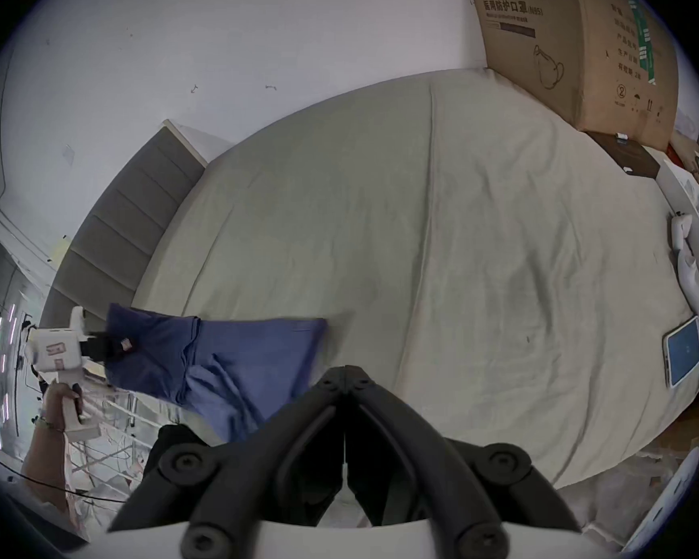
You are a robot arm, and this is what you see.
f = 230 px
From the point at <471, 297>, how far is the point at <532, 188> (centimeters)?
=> roughly 21.6 cm
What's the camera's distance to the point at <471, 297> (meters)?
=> Estimated at 0.233 m.
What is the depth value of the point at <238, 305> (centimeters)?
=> About 35.9 cm.
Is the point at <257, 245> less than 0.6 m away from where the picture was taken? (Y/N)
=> Y
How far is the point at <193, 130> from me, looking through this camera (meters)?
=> 0.857 m from the camera.
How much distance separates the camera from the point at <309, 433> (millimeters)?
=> Around 63 mm.
